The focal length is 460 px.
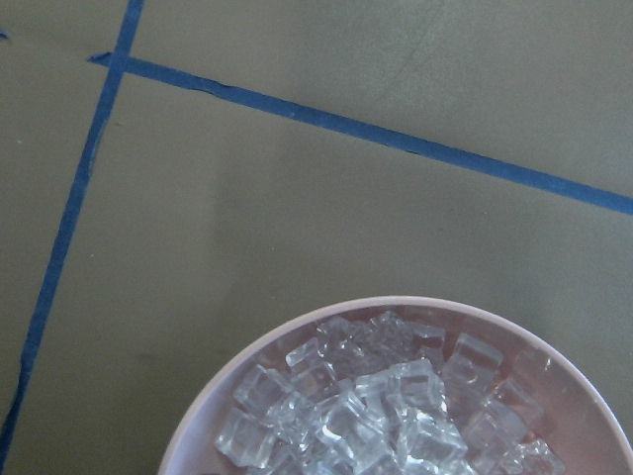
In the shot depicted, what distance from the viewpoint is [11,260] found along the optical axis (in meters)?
0.285

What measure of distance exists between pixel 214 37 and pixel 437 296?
212 mm

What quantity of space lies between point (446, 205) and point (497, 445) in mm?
135

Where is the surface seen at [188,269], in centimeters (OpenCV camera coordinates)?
(-8.0, 2.1, 28.3)

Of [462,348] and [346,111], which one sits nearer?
[462,348]

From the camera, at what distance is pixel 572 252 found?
28.0 cm

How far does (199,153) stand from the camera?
28.4 centimetres

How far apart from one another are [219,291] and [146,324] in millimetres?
49

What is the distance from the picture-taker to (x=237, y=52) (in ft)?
0.933

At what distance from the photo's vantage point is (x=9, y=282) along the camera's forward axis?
28.5cm

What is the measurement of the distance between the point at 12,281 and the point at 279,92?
8.04 inches

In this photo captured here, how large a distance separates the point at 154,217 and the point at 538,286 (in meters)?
0.240

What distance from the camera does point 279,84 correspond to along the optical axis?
0.931 ft

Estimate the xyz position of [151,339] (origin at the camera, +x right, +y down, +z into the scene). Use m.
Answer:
(-0.103, 0.064, 0.283)

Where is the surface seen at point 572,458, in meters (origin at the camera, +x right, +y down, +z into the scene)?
(0.122, 0.107, 0.219)

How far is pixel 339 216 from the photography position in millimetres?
282

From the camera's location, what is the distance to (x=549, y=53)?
0.925ft

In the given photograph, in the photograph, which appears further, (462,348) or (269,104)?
(269,104)

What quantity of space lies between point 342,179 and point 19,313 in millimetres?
218

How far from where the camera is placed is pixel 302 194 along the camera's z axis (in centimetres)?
28.3

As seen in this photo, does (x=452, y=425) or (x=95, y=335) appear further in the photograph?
(x=95, y=335)
